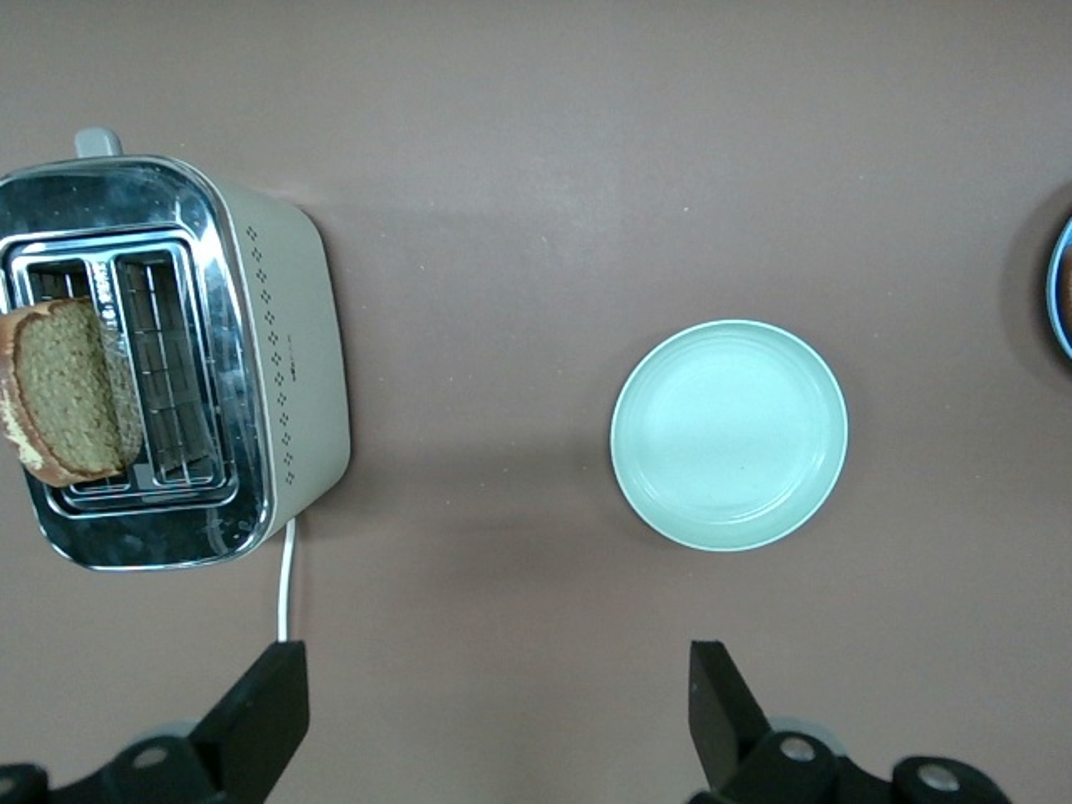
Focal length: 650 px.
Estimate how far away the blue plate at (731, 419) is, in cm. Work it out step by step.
Actual size ≈ 19.8 cm
Opposite edges: (612, 435), (846, 435)
Size in pixels = 846 - 612 = 234 px
Distance from the camera = focal length · actual size / size in pixels = 650 · 19.8 / 234 = 55.0 cm
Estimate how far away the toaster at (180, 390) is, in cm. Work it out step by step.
Actual size ≈ 24.2 cm
Opposite edges: (144, 156), (207, 563)
Size in pixels = √((207 - 144)² + (563 - 156)²) = 412 px
Distance from the camera = focal length · actual size / size in pixels = 650 · 24.2 / 412 = 38.2 cm
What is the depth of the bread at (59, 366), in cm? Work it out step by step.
Actual size ≈ 10.3 cm
Opposite edges: (48, 301), (80, 481)
Size in pixels = √((80 - 48)² + (481 - 301)²) = 183 px
Distance from the camera = focal length · actual size / size in pixels = 650 · 10.3 / 183 = 36.6 cm
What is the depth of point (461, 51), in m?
0.521
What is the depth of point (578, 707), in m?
0.610
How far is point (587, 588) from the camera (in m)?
0.591
